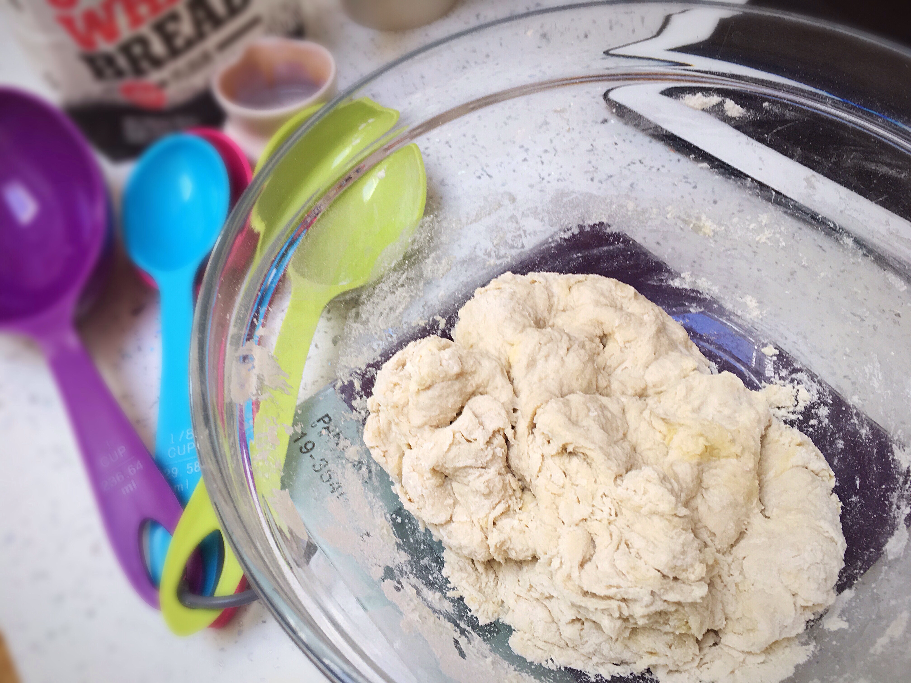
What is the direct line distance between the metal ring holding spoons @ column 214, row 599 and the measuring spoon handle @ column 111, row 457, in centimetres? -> 5.3 centimeters
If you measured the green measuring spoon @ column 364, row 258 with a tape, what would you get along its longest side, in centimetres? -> 13.5 centimeters
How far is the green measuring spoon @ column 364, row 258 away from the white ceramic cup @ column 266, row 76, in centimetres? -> 8.2 centimeters
